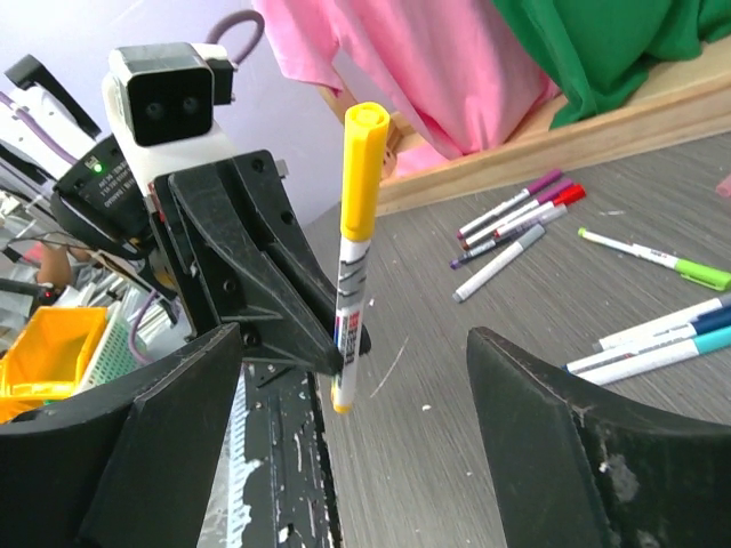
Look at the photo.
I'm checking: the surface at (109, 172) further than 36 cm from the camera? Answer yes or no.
no
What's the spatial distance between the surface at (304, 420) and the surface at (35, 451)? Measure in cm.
48.3 cm
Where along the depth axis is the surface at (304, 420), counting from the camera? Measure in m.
0.517 m
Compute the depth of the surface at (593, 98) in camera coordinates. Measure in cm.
46.9 cm
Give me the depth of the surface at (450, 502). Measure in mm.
356 mm
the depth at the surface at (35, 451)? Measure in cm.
5.6 cm
